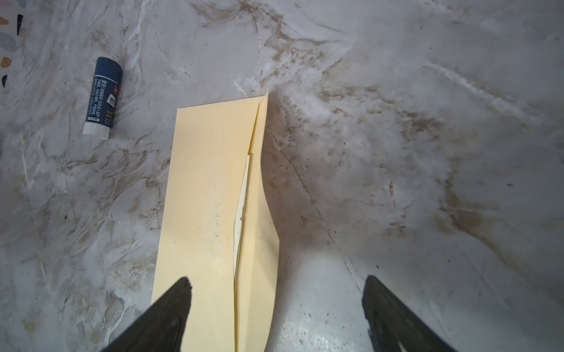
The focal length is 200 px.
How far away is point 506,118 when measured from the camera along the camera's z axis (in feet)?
0.382

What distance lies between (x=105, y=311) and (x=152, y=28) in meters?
0.333

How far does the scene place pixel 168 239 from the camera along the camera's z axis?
0.201 m

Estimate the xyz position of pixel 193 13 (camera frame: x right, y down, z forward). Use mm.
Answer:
(-100, -180, 238)

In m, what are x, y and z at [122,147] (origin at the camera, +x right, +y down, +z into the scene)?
(-0.199, -0.032, 0.254)

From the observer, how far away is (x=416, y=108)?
135mm

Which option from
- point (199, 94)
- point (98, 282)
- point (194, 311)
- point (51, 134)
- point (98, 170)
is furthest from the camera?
point (51, 134)

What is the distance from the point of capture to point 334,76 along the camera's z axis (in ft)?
0.525

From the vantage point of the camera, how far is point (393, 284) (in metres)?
0.126

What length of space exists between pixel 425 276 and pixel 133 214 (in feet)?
0.913

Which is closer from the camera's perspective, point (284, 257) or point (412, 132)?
point (412, 132)

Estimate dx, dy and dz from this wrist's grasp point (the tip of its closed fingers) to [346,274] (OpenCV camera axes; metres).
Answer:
(0.048, 0.015, 0.043)

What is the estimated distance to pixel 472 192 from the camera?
0.118 metres

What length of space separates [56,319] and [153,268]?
0.615 ft

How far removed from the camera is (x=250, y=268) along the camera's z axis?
16.4 centimetres

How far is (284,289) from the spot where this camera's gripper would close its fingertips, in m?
0.066

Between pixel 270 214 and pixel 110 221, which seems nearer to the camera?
pixel 270 214

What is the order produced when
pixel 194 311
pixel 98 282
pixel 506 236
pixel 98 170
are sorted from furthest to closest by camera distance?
pixel 98 170 → pixel 98 282 → pixel 194 311 → pixel 506 236

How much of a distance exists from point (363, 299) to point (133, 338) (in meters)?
0.093

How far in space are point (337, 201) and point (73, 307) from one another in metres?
0.344

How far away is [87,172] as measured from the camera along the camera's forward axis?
27.6 cm

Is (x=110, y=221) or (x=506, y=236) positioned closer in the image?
(x=506, y=236)

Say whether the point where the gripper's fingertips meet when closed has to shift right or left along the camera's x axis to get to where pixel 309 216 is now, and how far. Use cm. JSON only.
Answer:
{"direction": "right", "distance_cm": 2.6}

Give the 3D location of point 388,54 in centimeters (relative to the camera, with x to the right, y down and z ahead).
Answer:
(8.2, -8.3, 14.7)

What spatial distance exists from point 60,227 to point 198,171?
25.7cm

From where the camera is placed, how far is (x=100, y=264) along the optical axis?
239mm

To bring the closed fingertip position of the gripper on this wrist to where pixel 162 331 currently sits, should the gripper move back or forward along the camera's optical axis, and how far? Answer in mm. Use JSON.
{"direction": "back", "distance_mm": 22}
